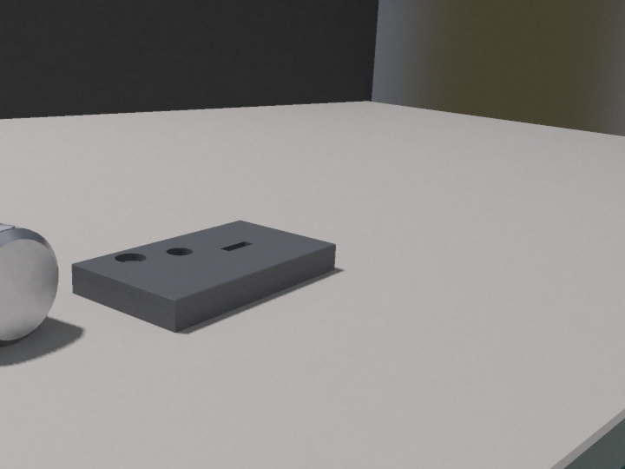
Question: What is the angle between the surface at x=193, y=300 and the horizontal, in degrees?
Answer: 89°

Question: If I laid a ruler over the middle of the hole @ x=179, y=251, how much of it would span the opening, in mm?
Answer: 15 millimeters

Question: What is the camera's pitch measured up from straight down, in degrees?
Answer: 74°

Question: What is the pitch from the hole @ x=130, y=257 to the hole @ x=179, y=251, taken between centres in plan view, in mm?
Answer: 29 millimeters

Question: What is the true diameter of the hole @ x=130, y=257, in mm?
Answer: 17 millimeters

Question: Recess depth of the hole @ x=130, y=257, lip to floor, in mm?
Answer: 4 millimeters

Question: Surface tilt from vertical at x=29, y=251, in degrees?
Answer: 0°

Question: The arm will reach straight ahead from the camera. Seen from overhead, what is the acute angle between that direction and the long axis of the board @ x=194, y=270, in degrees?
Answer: 35°

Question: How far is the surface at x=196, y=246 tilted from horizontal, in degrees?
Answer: 1°

